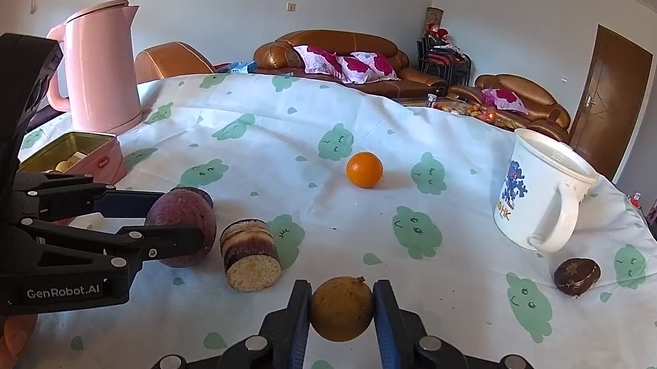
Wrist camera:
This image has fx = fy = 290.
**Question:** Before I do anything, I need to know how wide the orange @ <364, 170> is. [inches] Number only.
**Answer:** 1.5

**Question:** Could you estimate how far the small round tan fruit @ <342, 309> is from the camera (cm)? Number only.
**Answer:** 10.2

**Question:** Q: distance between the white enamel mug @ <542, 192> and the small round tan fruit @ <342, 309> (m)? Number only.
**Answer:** 0.211

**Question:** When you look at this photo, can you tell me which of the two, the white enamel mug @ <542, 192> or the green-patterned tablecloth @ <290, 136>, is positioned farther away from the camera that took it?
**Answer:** green-patterned tablecloth

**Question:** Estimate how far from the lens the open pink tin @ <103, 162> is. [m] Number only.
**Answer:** 0.225

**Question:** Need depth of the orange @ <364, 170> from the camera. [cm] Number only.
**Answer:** 27.6

